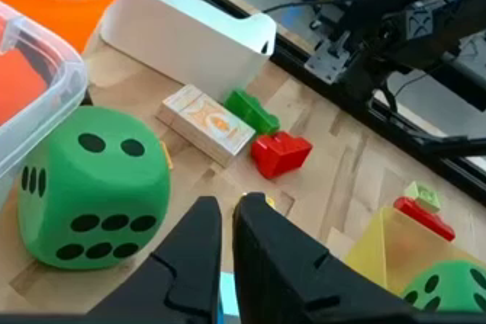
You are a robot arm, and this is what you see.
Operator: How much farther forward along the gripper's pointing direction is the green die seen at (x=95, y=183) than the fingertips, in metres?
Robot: 0.142 m
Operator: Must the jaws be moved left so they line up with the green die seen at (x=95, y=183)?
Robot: yes
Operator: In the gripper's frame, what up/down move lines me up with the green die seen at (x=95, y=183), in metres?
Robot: down: 0.063 m
